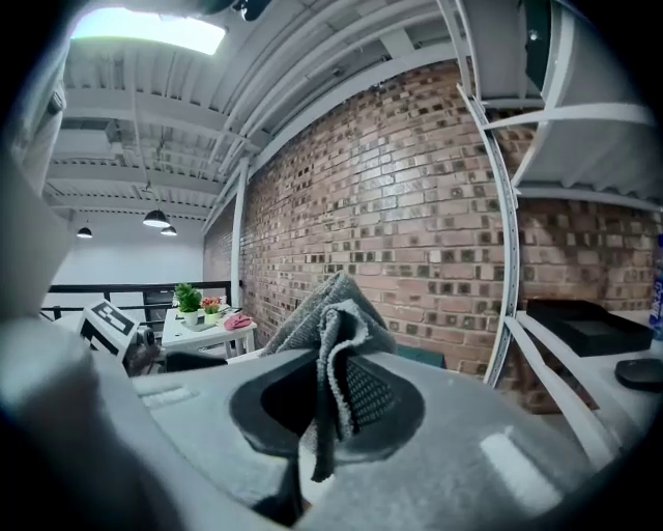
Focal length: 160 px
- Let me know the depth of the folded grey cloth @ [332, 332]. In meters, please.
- 0.096 meters
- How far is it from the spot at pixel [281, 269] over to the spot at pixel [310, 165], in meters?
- 0.823 meters
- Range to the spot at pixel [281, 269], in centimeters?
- 121.6 centimeters
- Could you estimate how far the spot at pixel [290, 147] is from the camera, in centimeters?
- 122.0 centimeters
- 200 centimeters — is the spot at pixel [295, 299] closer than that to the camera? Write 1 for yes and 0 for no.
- 1
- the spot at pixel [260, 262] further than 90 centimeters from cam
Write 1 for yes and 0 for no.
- 1
